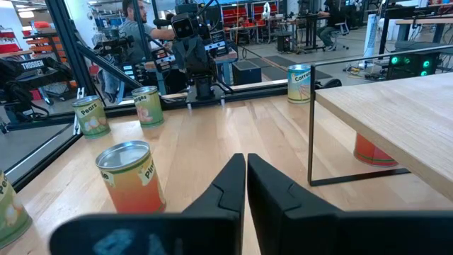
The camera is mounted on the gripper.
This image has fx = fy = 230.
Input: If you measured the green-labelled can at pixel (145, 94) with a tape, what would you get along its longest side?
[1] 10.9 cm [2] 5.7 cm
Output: 1
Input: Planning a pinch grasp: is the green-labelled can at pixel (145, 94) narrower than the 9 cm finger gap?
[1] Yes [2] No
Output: 1
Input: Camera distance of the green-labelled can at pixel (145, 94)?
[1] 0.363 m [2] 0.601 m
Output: 2
